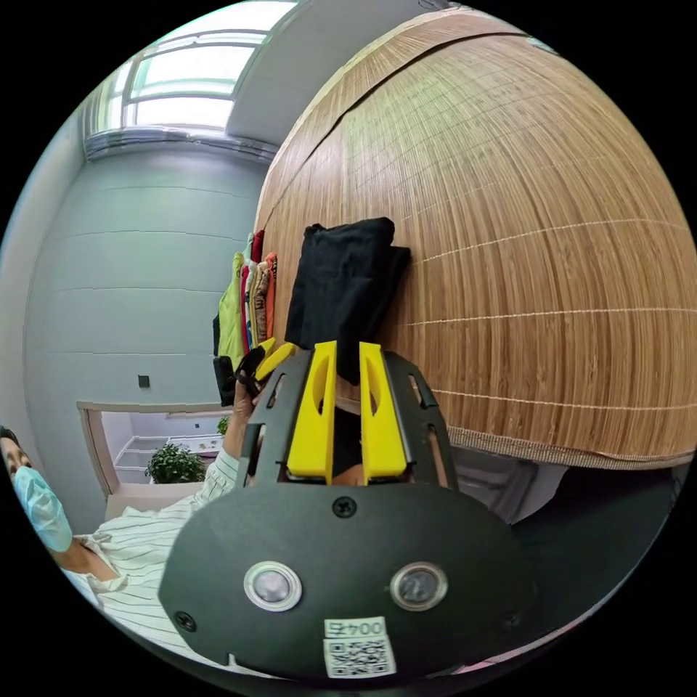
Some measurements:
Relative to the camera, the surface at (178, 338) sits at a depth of 141.4 centimetres.
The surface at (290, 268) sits 56.0 centimetres from the camera.
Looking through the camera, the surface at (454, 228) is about 17.5 centimetres away.
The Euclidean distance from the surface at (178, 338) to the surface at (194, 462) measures 179.5 centimetres.
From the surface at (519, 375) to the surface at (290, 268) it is 60.0 centimetres.
